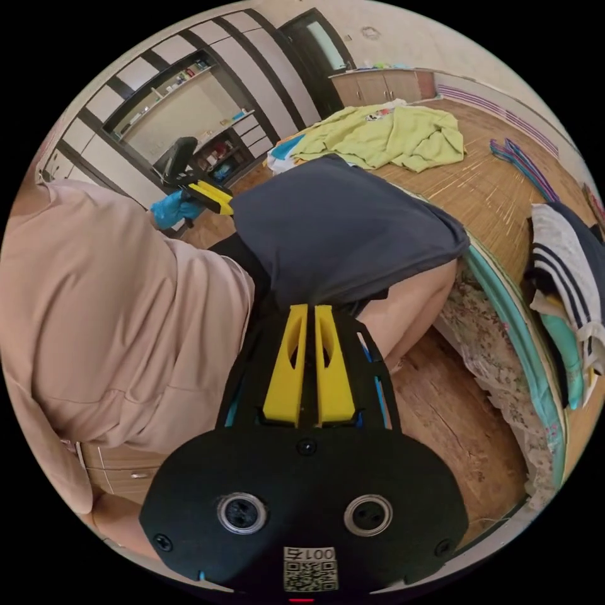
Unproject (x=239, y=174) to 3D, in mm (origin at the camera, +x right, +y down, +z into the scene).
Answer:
(-1054, -2138, 2274)

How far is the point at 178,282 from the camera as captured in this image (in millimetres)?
181

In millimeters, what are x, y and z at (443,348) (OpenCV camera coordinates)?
(623, 184, 637)

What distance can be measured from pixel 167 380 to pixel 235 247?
0.825 feet

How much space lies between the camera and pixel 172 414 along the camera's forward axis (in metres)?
0.130

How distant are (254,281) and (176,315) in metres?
0.145

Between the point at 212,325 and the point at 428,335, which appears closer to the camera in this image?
the point at 212,325

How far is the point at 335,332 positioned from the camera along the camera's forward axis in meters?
0.092

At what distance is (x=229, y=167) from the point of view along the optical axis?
2.192 metres

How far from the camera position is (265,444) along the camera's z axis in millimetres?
44

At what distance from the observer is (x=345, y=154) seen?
0.445 meters

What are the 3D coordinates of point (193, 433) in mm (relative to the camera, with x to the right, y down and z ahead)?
(-122, 137, 140)

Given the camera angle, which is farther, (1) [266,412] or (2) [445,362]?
(2) [445,362]

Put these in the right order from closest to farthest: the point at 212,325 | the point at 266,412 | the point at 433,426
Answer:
the point at 266,412 < the point at 212,325 < the point at 433,426

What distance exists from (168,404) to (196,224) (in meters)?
2.948

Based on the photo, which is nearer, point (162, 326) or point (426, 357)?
point (162, 326)

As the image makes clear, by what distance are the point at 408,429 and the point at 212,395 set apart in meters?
0.818

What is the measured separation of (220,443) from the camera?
0.140 feet

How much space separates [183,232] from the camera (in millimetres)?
2372

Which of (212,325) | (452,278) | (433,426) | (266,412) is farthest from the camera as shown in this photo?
(433,426)

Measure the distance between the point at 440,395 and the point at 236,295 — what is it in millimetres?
865

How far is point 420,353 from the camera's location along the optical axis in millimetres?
677
